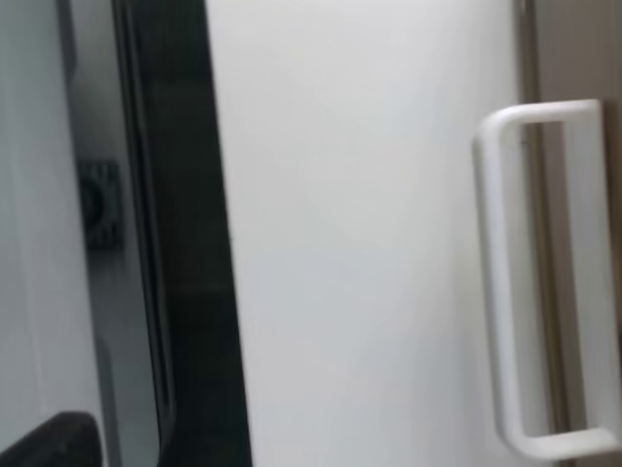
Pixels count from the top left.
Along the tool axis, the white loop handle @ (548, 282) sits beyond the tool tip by 14.9 centimeters.
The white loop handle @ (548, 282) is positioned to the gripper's right.
